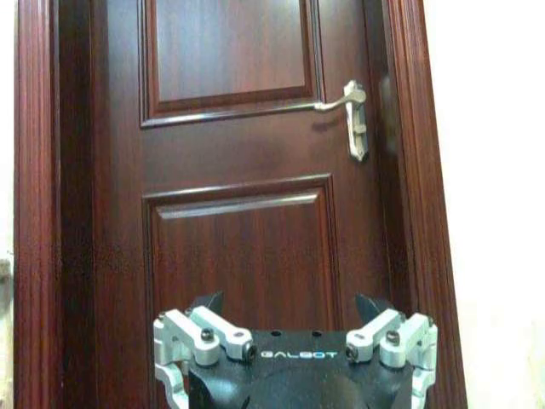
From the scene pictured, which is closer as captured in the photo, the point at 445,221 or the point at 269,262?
the point at 445,221

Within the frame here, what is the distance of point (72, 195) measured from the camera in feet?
1.91

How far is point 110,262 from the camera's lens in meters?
0.64

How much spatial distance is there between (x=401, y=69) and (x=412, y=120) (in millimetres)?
82

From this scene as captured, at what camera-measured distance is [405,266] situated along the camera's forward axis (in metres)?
0.55

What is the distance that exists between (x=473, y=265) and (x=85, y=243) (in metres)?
0.81

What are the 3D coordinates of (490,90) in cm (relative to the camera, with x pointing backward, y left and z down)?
(-56.4, -43.8, -17.8)

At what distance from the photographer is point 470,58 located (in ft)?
1.87

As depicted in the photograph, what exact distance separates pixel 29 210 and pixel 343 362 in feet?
2.16

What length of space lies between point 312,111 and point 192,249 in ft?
1.22

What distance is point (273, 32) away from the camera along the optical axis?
2.237 ft

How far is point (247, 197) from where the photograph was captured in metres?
0.65

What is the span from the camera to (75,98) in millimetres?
613

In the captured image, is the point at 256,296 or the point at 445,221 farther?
the point at 256,296

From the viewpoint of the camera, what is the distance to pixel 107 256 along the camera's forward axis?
638 mm

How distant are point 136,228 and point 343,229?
48.1cm

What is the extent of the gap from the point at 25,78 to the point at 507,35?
3.249 ft

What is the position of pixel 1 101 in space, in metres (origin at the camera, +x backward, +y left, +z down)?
(-0.569, 0.566, -0.162)

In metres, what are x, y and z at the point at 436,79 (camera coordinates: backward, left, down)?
(-0.568, -0.328, -0.197)

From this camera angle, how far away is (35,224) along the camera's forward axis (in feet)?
1.75

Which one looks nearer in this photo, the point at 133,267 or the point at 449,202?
the point at 449,202
